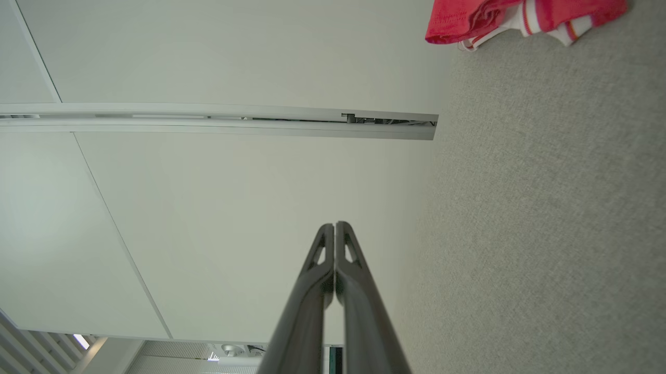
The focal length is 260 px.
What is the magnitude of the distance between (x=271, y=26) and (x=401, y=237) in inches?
27.08

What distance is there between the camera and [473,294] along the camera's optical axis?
9.54 inches

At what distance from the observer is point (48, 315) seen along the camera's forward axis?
1.081 meters

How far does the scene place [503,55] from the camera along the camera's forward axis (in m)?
0.217

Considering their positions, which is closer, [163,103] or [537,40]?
[537,40]

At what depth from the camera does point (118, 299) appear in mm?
1008

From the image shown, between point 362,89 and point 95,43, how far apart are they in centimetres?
65.4

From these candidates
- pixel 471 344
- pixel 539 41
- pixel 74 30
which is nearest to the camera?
pixel 539 41

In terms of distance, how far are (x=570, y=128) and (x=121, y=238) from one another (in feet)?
3.699

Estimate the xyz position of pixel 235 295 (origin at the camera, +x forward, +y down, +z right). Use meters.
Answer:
(0.993, 0.344, -0.375)

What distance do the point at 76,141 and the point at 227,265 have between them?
1.856 ft

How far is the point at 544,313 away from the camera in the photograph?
0.161 m

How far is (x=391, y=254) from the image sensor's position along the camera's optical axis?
0.887 m

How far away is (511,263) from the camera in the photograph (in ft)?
0.632

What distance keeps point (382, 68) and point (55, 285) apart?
1444 millimetres

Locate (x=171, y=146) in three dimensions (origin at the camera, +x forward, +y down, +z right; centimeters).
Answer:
(70.2, -16.8, -44.5)

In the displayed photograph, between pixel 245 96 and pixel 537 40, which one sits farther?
pixel 245 96

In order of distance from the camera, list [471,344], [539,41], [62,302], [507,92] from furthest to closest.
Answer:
[62,302], [471,344], [507,92], [539,41]

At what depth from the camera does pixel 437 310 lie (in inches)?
12.84

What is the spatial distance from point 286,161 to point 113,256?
73.6cm

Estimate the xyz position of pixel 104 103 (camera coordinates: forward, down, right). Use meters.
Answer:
(0.656, -0.276, -0.602)

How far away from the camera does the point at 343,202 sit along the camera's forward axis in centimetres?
79.4
